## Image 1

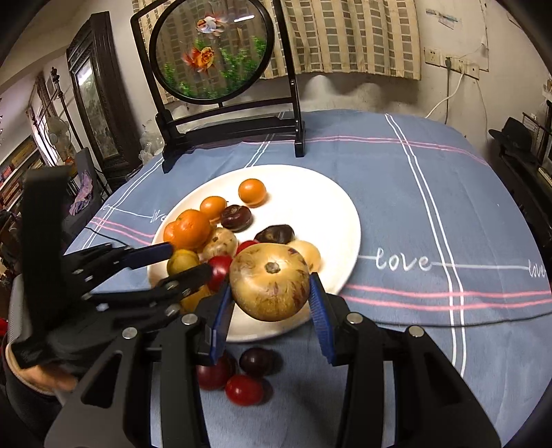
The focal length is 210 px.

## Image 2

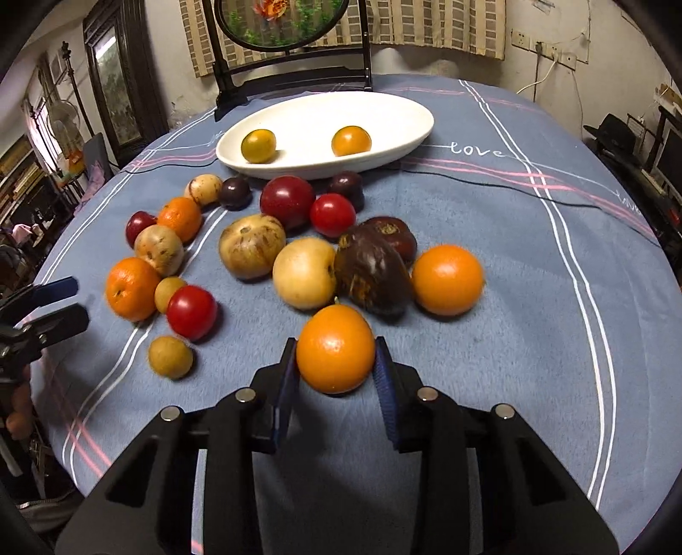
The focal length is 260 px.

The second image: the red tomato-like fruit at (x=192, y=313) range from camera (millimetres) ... 129
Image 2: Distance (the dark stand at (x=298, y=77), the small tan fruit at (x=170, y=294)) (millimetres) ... 547
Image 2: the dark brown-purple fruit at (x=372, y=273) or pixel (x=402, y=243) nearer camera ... dark brown-purple fruit at (x=372, y=273)
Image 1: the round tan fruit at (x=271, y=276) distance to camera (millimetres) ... 108
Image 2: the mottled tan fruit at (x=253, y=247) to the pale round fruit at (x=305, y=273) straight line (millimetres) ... 40
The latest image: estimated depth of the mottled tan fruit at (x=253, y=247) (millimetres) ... 146
